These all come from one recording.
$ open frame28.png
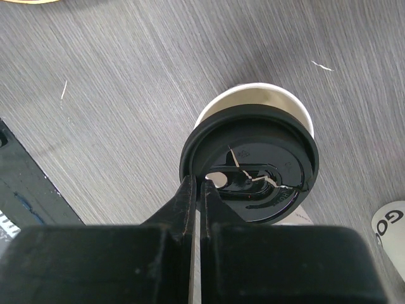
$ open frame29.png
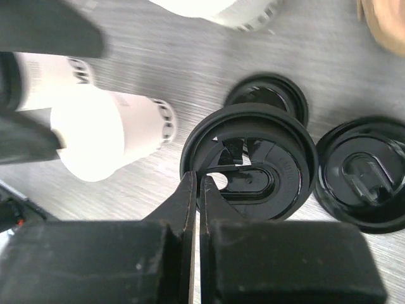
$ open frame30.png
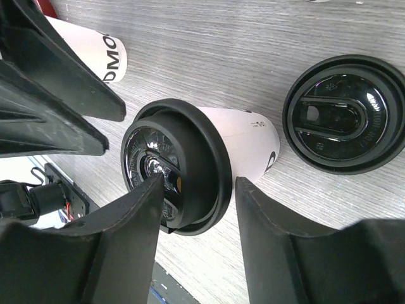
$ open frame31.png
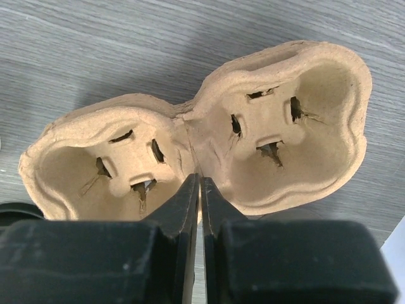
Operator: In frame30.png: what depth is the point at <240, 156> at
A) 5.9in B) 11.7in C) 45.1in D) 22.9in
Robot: A
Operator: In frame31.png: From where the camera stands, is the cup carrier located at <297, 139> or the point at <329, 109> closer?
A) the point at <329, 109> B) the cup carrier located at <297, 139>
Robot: A
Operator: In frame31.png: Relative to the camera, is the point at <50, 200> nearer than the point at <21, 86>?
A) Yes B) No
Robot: A
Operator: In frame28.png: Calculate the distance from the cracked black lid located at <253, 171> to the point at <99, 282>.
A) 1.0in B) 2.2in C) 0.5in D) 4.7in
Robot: D
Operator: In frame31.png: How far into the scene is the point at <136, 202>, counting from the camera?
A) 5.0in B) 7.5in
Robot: B
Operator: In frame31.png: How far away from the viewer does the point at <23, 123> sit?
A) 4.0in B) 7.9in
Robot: B
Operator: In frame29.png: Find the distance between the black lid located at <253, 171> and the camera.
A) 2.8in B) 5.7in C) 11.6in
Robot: B
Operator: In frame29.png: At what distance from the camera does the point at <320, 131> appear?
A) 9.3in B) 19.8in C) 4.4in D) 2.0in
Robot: A
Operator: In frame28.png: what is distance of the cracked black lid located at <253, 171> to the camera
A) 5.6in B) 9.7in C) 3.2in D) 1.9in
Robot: A
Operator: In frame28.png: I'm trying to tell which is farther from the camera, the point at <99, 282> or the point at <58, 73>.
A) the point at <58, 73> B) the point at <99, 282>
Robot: A
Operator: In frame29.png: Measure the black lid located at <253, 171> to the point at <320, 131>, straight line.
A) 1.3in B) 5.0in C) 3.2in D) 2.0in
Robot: B
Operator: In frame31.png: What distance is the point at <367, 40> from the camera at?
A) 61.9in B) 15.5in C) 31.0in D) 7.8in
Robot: D
